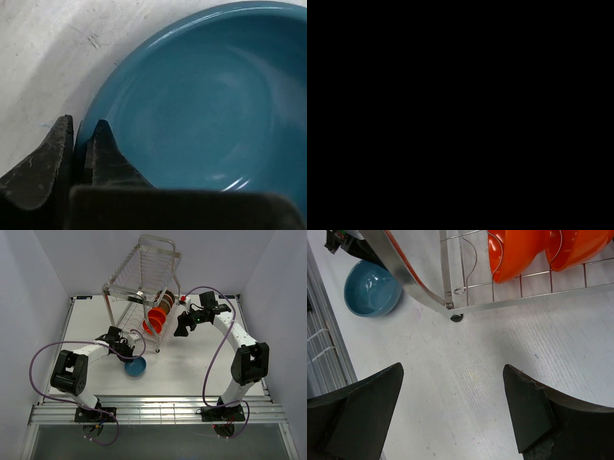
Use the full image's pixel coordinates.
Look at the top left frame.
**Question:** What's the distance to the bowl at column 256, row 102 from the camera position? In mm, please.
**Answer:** About 173 millimetres.

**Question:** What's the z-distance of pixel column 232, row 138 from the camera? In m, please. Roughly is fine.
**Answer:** About 0.18 metres.

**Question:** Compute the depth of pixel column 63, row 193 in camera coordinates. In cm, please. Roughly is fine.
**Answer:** About 9 centimetres.

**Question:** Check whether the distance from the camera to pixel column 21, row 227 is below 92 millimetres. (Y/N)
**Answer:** Y.

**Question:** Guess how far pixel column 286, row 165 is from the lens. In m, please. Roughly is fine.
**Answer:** About 0.18 metres.

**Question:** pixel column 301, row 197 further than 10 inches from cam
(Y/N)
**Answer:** N.

